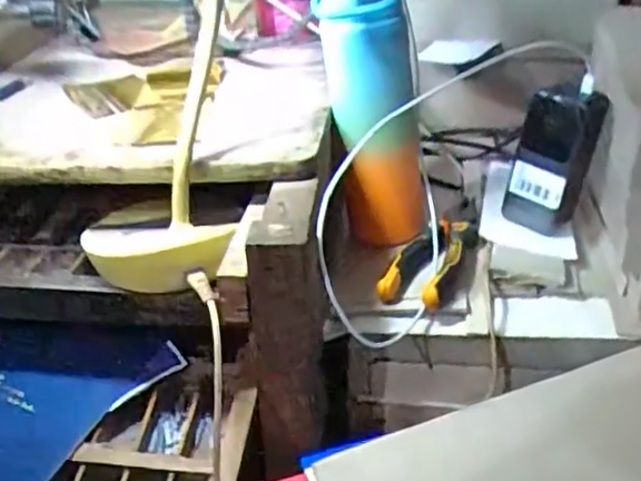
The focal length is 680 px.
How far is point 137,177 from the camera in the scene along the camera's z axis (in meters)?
0.541

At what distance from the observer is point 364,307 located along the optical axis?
1.862 ft

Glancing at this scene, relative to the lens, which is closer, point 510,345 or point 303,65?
point 510,345

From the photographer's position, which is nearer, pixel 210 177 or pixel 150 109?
pixel 210 177

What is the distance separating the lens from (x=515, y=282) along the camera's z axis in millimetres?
580

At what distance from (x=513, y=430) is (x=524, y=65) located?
1.631 ft

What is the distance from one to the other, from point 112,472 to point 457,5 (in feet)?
1.865

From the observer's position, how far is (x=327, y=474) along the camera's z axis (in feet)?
1.429

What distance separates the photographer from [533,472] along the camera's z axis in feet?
1.341

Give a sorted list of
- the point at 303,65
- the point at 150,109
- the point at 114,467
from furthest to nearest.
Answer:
the point at 303,65, the point at 150,109, the point at 114,467

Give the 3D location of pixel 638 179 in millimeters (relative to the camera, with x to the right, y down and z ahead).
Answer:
(229, -44, 491)

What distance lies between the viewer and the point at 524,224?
64.9 centimetres

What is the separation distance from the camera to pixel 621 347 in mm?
521

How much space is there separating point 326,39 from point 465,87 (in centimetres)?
28.0

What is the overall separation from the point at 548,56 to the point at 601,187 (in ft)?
0.753

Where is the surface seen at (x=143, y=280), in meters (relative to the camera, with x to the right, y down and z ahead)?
(-0.138, 0.031, 0.531)

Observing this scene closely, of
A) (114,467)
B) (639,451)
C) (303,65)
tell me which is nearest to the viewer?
(639,451)

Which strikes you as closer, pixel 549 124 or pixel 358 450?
pixel 358 450

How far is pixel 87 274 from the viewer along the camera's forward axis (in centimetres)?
55.5

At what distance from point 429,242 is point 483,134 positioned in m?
0.303

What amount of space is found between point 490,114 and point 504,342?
0.402 meters

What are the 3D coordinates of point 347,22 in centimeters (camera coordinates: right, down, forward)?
(2.1, -17.0, 53.2)

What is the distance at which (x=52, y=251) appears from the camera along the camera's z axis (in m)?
0.616
